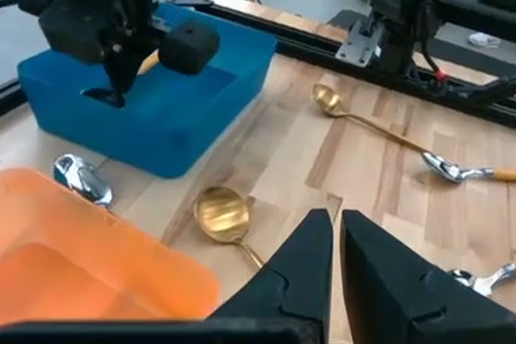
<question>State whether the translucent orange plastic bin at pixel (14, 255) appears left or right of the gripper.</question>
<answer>left</answer>
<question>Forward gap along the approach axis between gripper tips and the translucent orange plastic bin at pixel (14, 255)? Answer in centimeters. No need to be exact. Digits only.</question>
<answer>19</answer>
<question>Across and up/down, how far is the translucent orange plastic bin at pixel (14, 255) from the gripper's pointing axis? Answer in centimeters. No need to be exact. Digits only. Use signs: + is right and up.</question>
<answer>-22, -13</answer>
